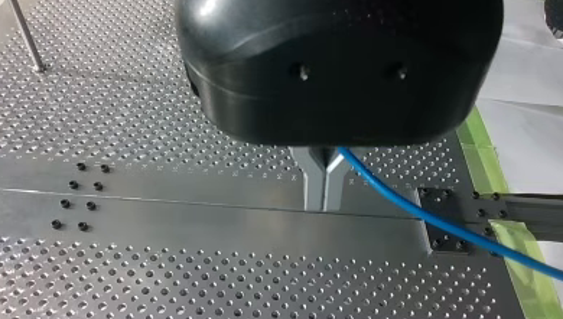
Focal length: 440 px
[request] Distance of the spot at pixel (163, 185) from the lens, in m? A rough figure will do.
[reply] Approximately 0.57 meters
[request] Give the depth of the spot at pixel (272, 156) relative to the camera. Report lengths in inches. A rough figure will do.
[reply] Approximately 24 inches
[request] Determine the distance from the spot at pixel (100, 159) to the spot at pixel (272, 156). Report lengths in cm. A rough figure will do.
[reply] Approximately 23 centimeters
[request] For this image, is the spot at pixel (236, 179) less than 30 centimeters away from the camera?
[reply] No
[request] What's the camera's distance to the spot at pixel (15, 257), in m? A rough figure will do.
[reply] Approximately 0.49 meters
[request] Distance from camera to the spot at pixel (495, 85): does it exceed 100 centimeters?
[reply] No
